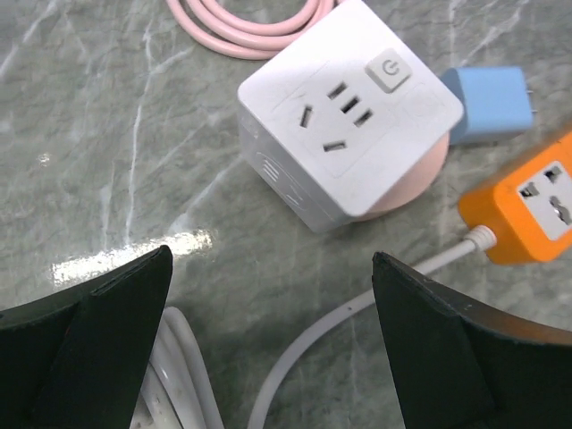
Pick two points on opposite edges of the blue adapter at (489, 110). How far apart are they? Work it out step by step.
Real size ~ 4.3 cm
Opposite edges: (483, 67), (494, 140)
Size in pixels = sqrt((494 - 483)**2 + (140 - 67)**2) = 74 px
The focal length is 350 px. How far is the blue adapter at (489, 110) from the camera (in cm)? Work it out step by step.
Depth = focal length * real size / size in pixels = 350 * 4.3 / 74 = 20.3 cm
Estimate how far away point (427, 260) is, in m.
0.20
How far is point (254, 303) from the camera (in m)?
0.19
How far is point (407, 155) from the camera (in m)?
0.12
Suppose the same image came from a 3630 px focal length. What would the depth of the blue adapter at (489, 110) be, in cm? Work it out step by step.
Depth = focal length * real size / size in pixels = 3630 * 4.3 / 74 = 210.9 cm
